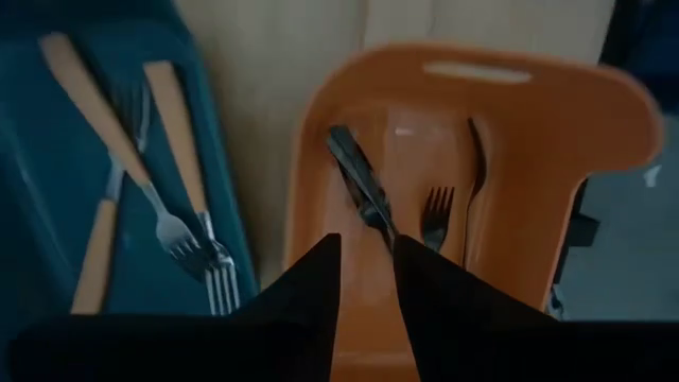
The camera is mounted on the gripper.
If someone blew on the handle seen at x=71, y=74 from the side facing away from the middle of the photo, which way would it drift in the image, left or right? Right
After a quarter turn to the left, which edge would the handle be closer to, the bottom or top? Bottom
